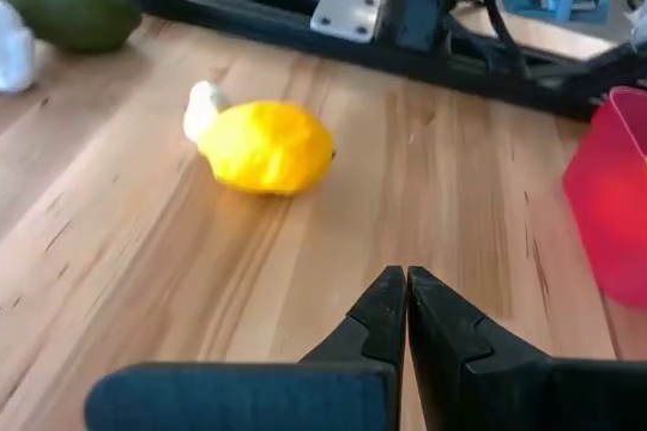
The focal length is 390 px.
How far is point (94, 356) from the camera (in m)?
0.159
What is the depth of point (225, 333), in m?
0.174
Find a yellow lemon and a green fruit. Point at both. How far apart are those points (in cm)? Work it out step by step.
Yellow lemon: pixel (265, 144), depth ~ 19.5 cm
Green fruit: pixel (84, 25), depth ~ 24.8 cm
Difference in the image plane ~ 15.8 cm
Depth difference = 24.8 - 19.5 = 5.3 cm
Distance = sqrt(difference in the image plane**2 + depth difference**2) = sqrt(15.8**2 + 5.3**2) = 16.7 cm
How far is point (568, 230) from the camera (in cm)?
25.4
